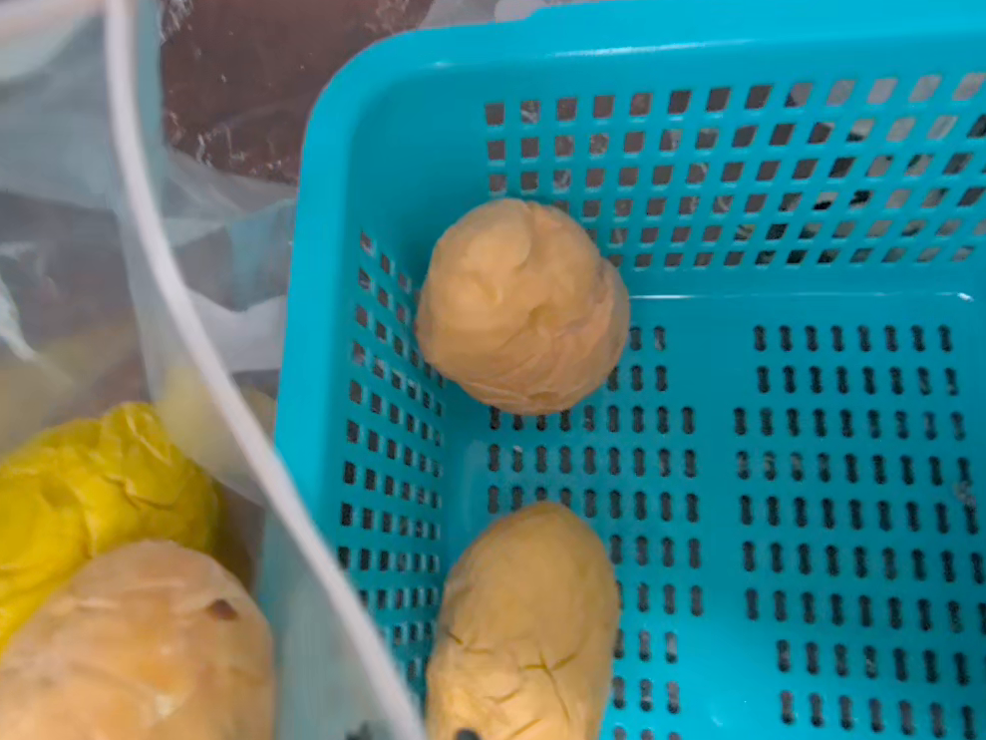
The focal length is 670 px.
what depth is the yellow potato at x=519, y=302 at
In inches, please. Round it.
about 8 inches

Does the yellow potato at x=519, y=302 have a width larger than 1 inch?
yes

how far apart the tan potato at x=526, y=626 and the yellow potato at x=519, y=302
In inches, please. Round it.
about 3 inches

